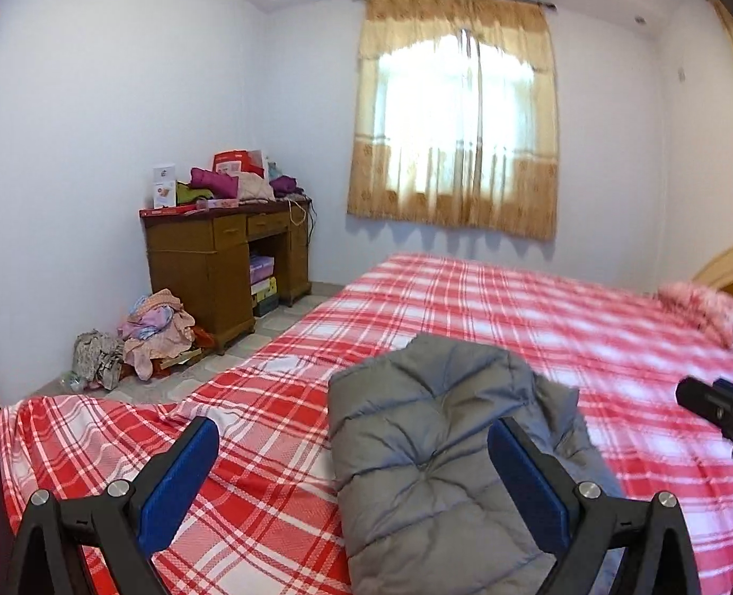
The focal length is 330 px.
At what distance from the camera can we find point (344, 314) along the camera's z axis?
2.411 ft

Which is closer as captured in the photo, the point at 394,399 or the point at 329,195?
the point at 394,399

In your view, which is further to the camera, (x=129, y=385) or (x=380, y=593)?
(x=129, y=385)

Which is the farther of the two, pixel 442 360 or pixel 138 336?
pixel 138 336

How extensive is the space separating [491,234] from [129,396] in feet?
8.08

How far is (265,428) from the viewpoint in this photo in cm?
36.2

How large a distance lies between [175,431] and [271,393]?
14.7 centimetres

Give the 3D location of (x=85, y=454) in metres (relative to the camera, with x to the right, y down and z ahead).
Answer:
(-0.348, 0.186, 0.254)

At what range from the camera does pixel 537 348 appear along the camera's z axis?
61.0 centimetres

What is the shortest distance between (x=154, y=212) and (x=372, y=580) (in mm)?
1913

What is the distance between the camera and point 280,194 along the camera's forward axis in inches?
86.39

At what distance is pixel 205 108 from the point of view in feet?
6.06

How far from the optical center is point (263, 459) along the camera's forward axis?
1.038 feet

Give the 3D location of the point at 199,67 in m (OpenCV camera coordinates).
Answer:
(-1.140, -1.681, 1.663)

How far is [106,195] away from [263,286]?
1188mm

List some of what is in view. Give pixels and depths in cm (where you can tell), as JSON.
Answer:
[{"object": "grey quilted puffer jacket", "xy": [433, 494], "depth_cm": 20.9}, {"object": "curtained window", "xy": [458, 112]}, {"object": "wooden desk", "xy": [224, 265], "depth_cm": 161.2}, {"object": "pink pillow", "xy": [714, 316]}, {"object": "red-and-white plaid bed", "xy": [535, 319], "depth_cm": 78.0}]

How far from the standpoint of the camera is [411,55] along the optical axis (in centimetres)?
196.3

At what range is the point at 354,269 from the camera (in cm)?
258.0
